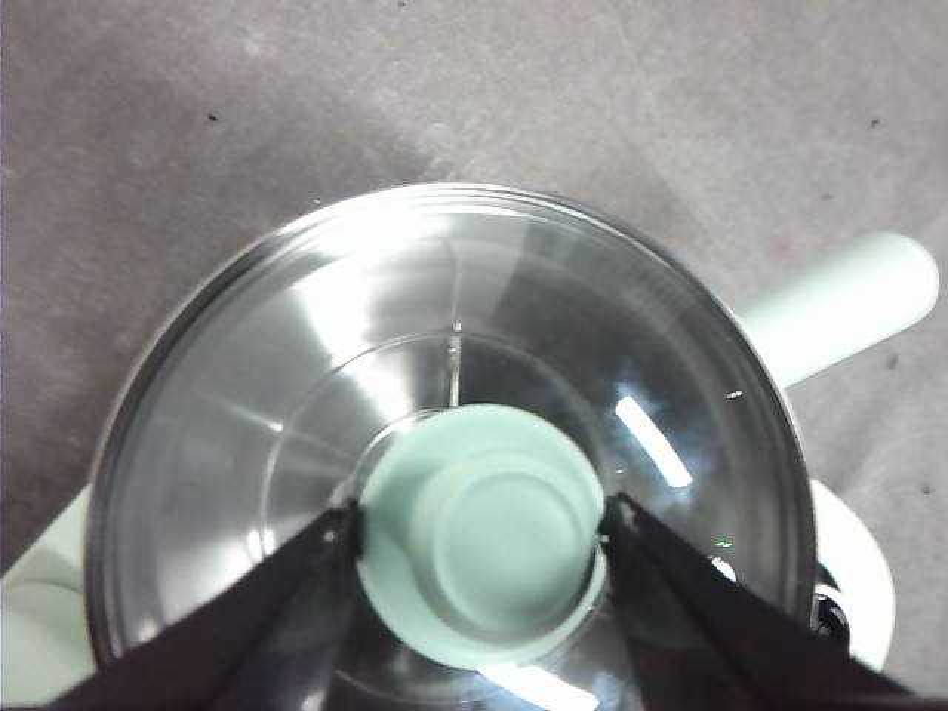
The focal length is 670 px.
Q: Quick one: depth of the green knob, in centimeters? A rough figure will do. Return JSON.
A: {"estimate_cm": 11}
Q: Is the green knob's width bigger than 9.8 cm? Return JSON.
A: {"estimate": false}
